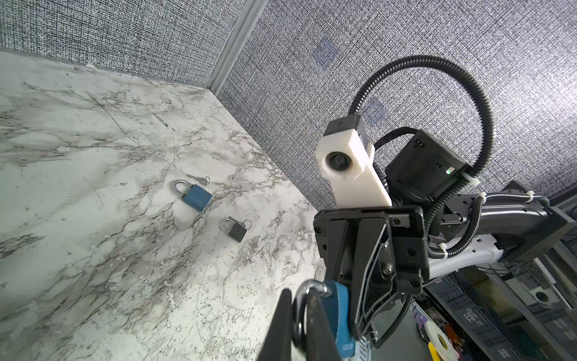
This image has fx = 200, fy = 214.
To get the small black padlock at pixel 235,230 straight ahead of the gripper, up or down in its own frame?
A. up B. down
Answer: B
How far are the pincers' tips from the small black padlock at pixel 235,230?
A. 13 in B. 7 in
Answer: A
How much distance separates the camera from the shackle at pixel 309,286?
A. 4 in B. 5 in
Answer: A
